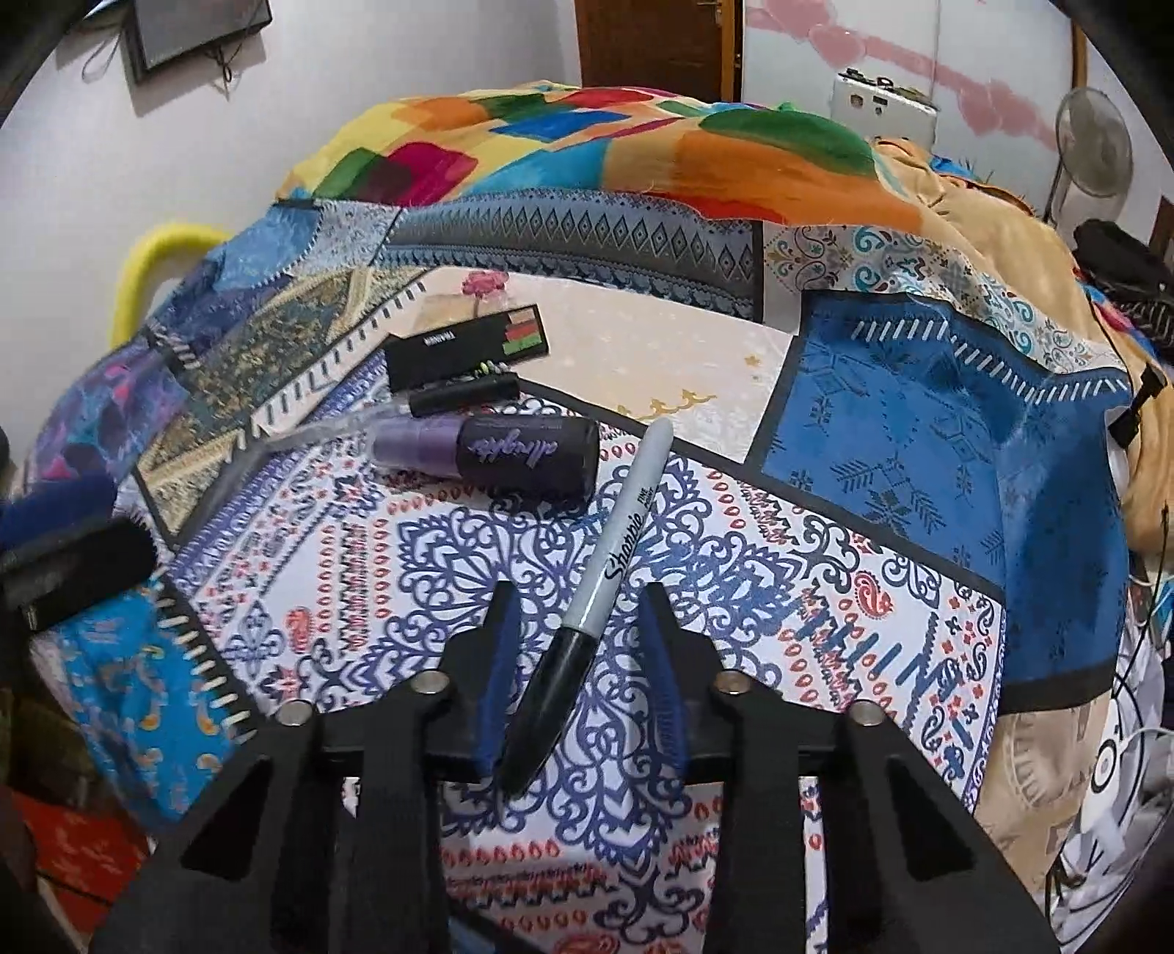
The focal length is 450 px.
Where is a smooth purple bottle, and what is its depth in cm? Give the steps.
Pixel: (492, 456)
Opposite edges: (482, 485), (484, 414)
Apparent size = sqrt((484 - 482)^2 + (485 - 414)^2) = 71 px
Actual size: about 2.3 cm
Distance = focal length * actual size / apparent size = 450 * 2.3 / 71 = 14.6 cm
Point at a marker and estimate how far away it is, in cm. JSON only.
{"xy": [602, 573], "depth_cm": 12.8}
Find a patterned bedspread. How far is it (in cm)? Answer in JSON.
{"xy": [917, 412], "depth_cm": 16.3}
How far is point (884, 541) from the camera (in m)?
0.133
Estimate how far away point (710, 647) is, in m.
0.091
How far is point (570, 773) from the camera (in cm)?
10.5
